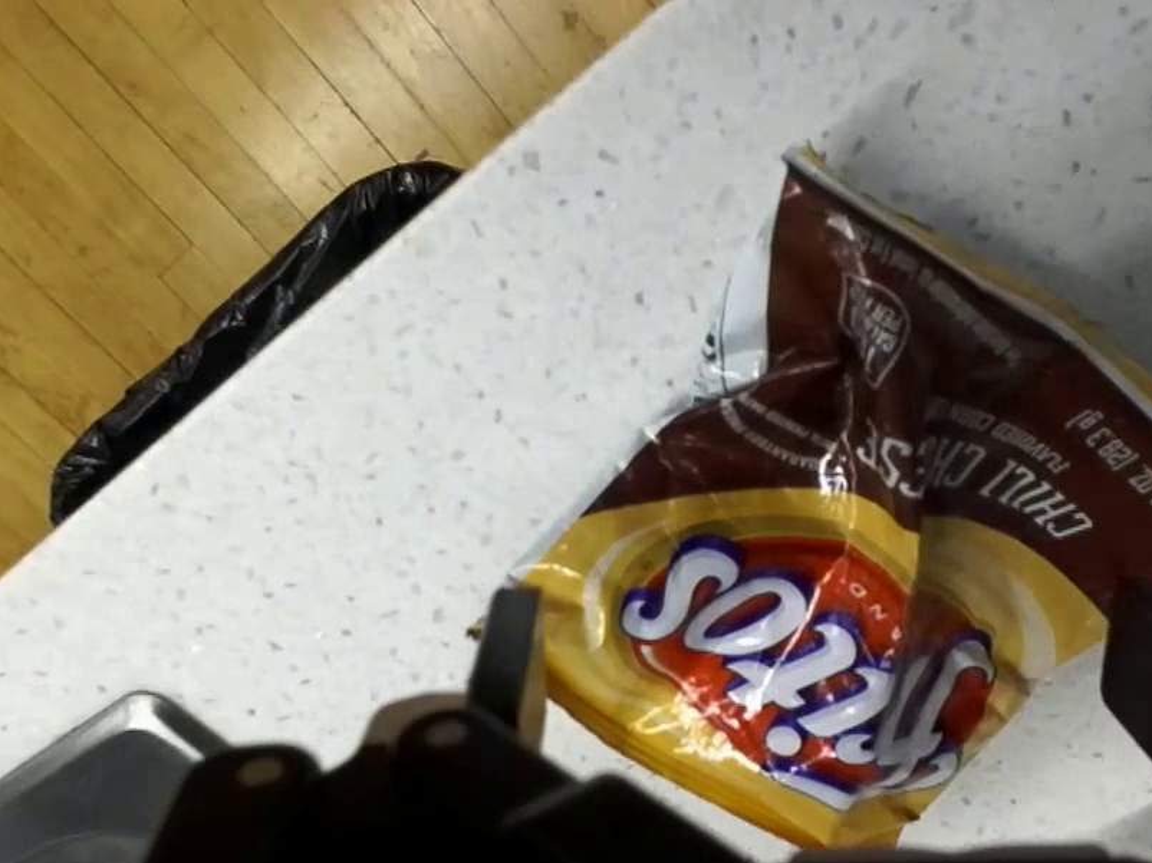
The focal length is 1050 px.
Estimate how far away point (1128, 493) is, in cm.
20.2
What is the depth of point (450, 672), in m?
0.267
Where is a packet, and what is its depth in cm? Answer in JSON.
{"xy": [845, 557], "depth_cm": 20.0}
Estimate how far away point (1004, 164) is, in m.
0.200
